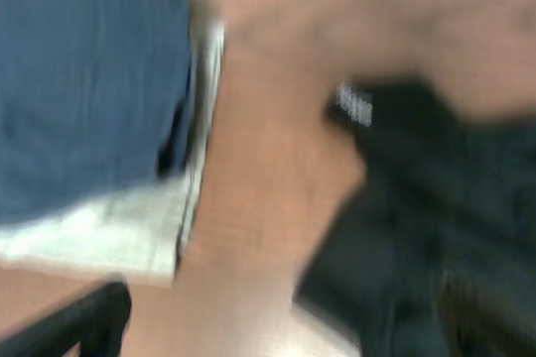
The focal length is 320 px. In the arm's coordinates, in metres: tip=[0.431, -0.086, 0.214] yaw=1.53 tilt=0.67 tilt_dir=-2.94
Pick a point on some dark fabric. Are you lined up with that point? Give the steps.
Dark fabric: pixel (473, 204)
Spot straight below the gripper: (324, 257)
Offset right in the image ≈ 0.135 m
Offset up in the image ≈ 0.049 m
Image right, in the arm's axes = (cos(yaw), sin(yaw)) = (cos(1.53), sin(1.53)) = (0.041, 0.999)
Image up, in the arm's axes = (-sin(yaw), cos(yaw)) = (-0.999, 0.041)
Move = offset right × image right + offset up × image up = 0.135 × (0.041, 0.999) + 0.049 × (-0.999, 0.041) = (-0.043, 0.137) m
Goal = tip + move = (0.431, -0.086) + (-0.043, 0.137) = (0.388, 0.051) m
Length of the move = √((-0.043)² + 0.137²) = 0.144 m
Lined up (within 0.02 m)? 0.144 ≥ 0.02, so no
